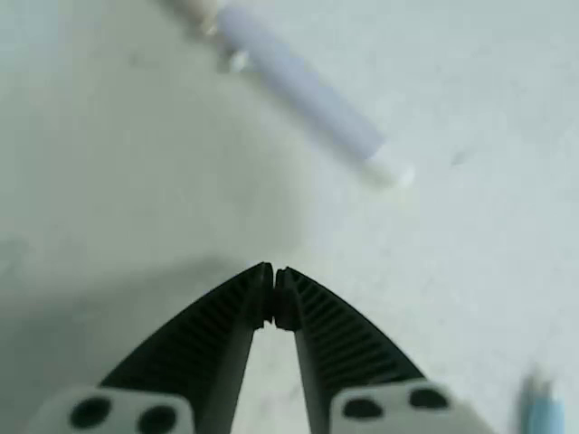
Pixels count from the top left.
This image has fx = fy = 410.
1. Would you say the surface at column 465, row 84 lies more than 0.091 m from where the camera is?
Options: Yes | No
Yes
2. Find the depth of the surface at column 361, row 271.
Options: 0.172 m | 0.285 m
0.172 m
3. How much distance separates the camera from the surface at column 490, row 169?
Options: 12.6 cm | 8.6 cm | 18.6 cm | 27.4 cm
18.6 cm
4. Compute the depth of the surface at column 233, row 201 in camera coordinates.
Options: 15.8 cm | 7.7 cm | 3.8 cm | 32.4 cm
15.8 cm
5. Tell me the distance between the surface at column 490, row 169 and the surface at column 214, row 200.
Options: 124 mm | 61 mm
124 mm
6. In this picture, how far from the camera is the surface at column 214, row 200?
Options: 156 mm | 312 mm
156 mm
